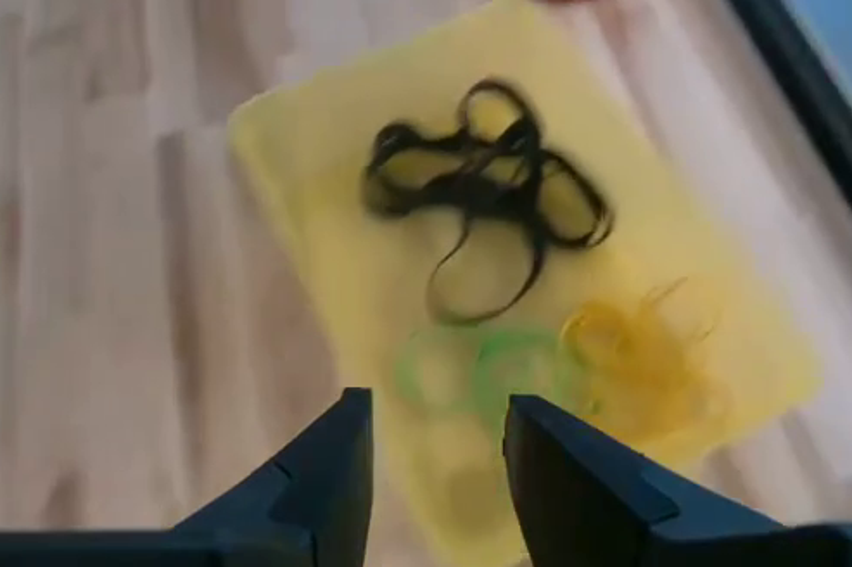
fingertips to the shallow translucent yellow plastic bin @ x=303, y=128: 9.5 in.
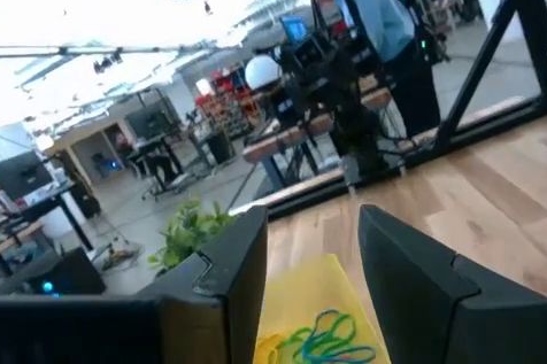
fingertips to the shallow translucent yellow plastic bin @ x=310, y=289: 14.5 in.
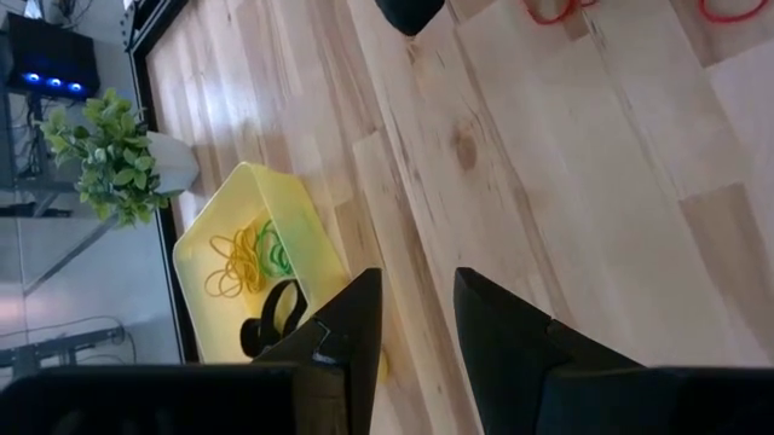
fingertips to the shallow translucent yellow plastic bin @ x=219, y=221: 16.1 in.
